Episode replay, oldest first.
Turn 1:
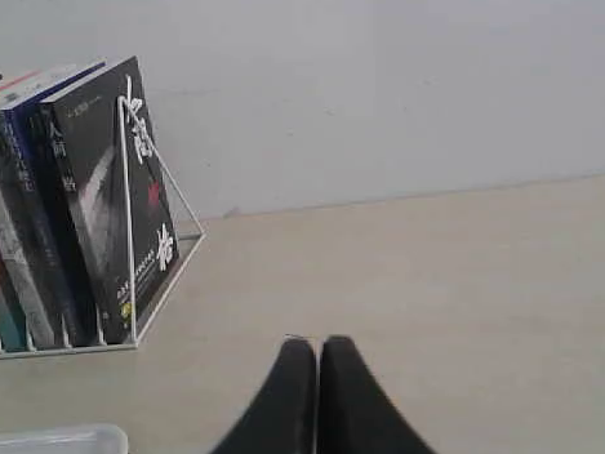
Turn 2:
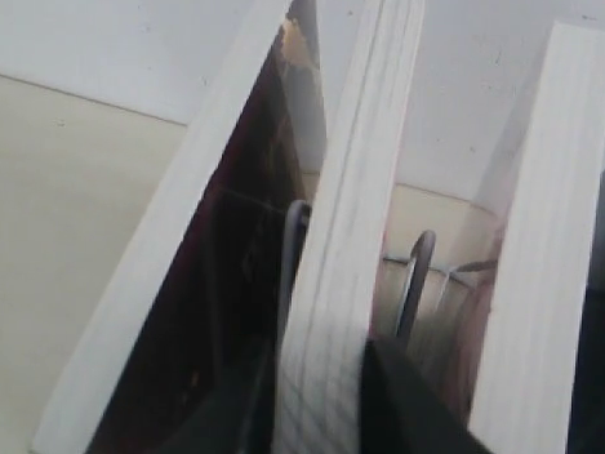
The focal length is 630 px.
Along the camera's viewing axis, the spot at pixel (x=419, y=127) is 350mm out.
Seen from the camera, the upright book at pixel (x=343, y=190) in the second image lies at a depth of 126mm.
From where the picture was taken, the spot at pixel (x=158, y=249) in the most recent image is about 137mm away.
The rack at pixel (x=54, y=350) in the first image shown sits 541mm from the camera.
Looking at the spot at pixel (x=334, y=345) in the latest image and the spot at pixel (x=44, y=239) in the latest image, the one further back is the spot at pixel (x=44, y=239) in the latest image.
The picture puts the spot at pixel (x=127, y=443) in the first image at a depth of 420mm.
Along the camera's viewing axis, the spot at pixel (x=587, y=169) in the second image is 141mm out.
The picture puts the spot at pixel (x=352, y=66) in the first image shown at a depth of 627mm.
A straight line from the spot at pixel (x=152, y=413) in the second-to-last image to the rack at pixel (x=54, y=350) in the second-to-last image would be 141mm long.
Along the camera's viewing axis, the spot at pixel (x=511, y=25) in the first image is 589mm out.
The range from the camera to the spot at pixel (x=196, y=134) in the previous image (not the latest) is 686mm.
